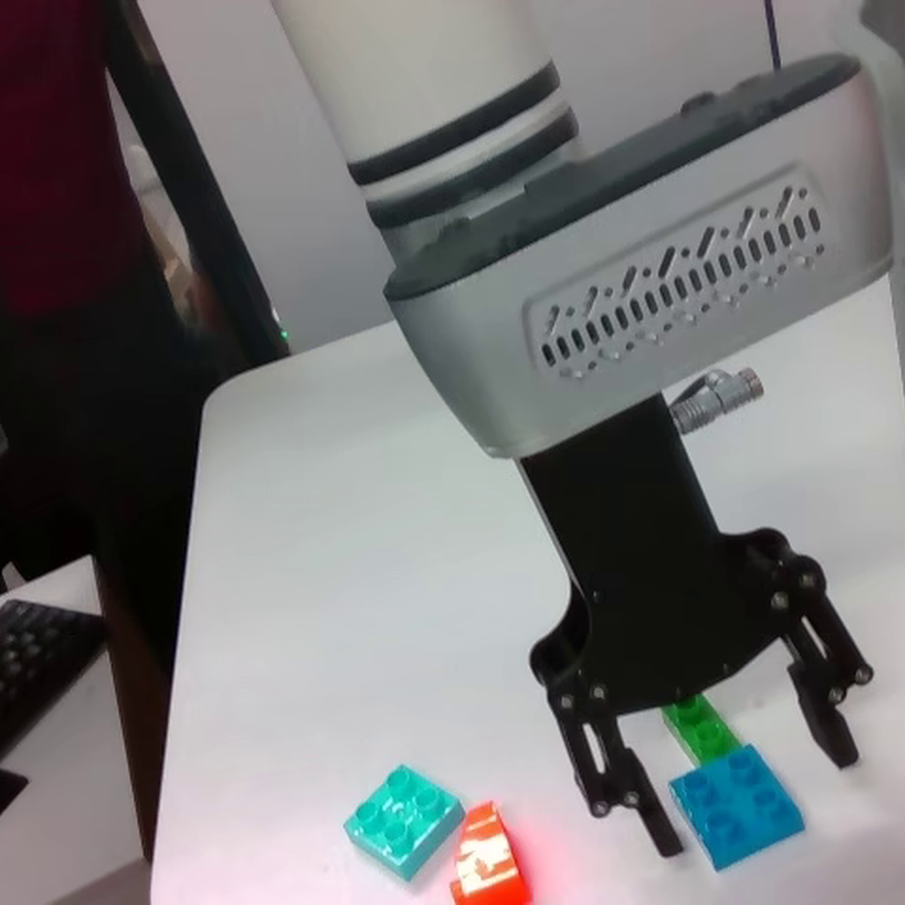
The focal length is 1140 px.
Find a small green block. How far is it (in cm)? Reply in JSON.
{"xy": [702, 721], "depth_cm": 38.7}
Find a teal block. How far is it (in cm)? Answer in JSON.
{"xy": [400, 819], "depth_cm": 39.5}
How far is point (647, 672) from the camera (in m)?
0.305
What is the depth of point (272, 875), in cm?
40.6
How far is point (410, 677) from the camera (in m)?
0.462
